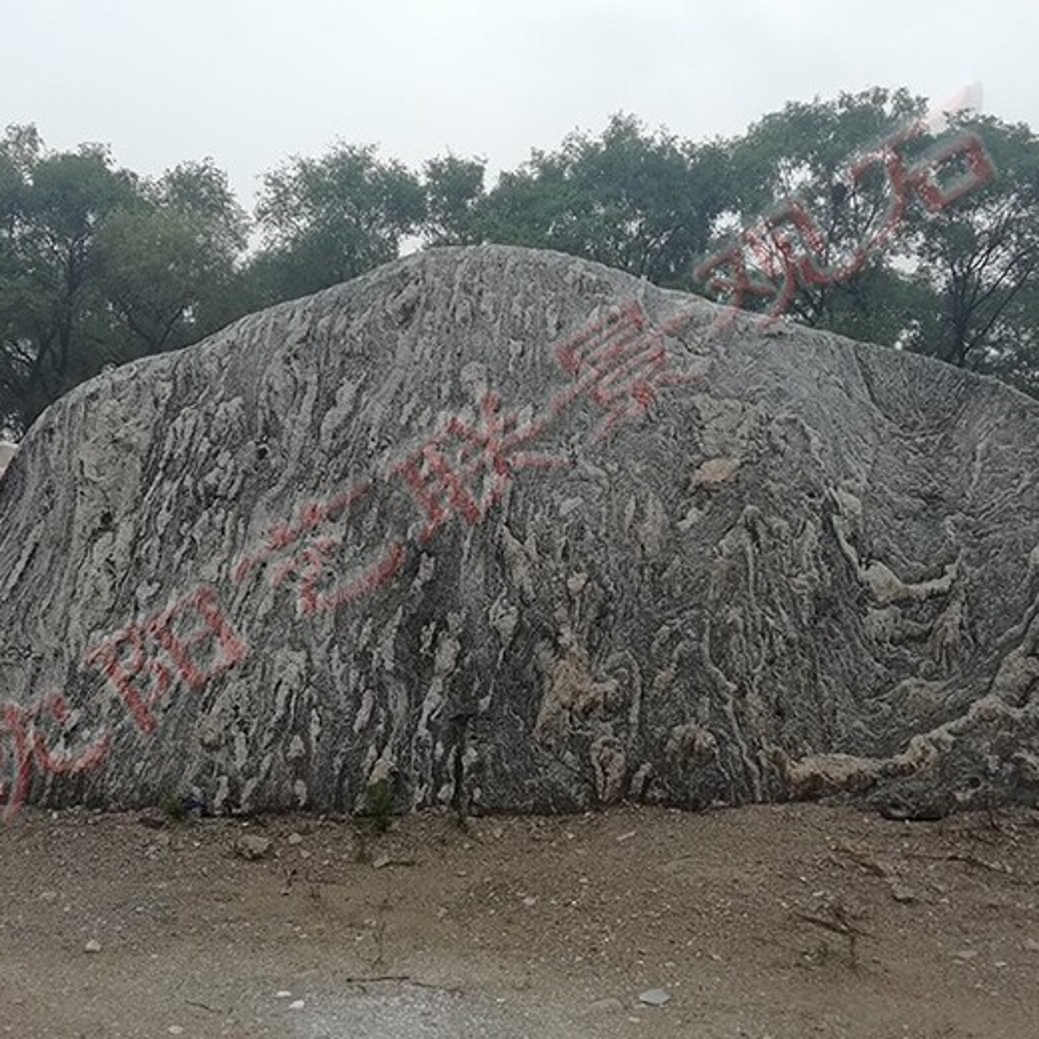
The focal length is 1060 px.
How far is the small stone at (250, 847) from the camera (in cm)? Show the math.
Opposite edges: (233, 847), (272, 847)
Real size ≈ 18.1 cm
Size in the image = 272 - 233 = 39 px
Depth = focal length * real size / size in the image = 1060 * 18.1 / 39 = 491.9 cm
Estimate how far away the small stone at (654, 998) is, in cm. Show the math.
Opposite edges: (638, 998), (670, 996)
Real size ≈ 11.3 cm
Size in the image = sqrt((670 - 638)^2 + (998 - 996)^2) = 32 px
Depth = focal length * real size / size in the image = 1060 * 11.3 / 32 = 374.3 cm
